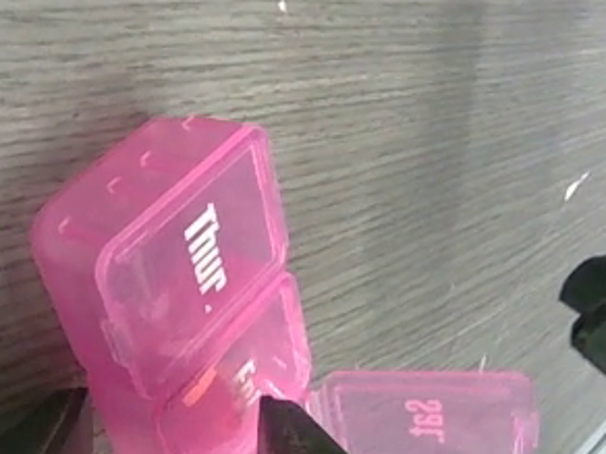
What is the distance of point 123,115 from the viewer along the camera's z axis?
0.473ft

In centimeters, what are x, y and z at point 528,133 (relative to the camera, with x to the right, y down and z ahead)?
(7.2, -3.0, 31.0)

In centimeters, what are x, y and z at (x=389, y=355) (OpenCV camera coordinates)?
(2.3, 3.6, 25.3)

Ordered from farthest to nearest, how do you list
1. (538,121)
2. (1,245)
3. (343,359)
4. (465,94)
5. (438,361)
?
(538,121) → (438,361) → (465,94) → (343,359) → (1,245)

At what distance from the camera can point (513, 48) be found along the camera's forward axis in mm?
280

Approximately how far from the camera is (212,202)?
0.131 meters

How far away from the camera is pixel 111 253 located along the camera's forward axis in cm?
11.7

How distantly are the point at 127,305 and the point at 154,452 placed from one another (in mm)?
29

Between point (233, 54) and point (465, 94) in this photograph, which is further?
point (465, 94)

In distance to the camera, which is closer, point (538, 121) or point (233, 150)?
point (233, 150)

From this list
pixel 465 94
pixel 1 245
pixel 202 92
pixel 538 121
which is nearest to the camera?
pixel 1 245

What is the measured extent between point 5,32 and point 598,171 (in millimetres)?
316

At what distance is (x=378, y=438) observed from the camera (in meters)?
0.173

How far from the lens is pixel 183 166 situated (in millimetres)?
130

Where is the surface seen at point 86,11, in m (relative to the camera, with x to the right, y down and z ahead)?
(-0.032, -0.032, 0.133)

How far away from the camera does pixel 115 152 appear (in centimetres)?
13.8

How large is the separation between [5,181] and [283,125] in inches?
2.81

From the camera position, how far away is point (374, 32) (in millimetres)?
208

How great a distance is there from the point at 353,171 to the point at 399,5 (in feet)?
0.128

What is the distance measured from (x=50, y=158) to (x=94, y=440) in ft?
0.173

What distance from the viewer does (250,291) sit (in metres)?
0.143

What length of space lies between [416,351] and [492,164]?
0.207 feet

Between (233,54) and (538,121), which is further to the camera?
(538,121)
